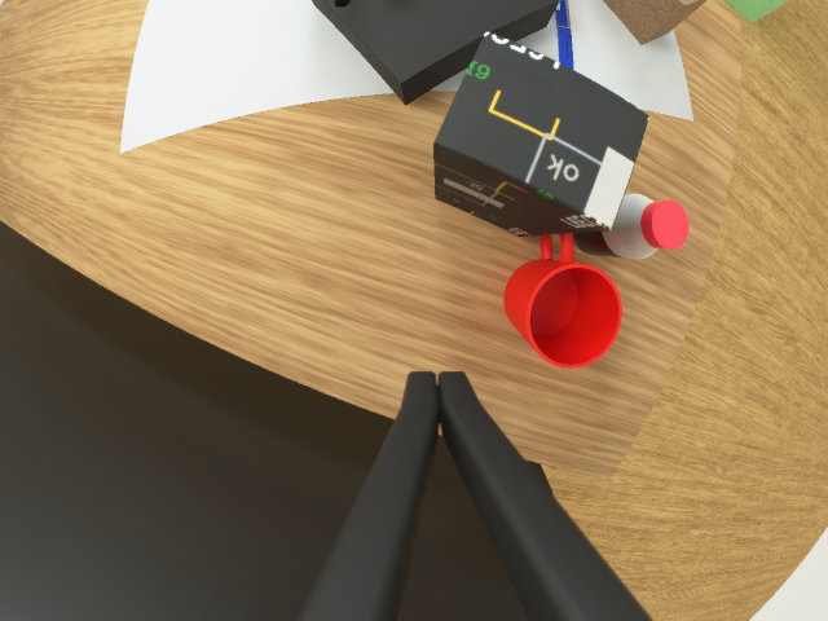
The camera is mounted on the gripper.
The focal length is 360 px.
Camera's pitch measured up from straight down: 11 degrees
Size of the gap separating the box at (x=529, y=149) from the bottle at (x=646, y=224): 0.033 metres
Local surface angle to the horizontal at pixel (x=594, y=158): 0 degrees
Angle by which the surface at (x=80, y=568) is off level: 90 degrees
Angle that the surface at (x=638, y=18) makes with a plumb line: 0 degrees
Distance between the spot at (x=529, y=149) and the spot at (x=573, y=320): 0.217 metres
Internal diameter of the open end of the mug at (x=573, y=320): 0.069 metres
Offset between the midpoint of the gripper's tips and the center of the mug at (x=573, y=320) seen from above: 0.098 metres
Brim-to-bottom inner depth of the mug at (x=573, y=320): 0.082 metres
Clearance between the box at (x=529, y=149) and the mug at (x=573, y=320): 0.004 metres
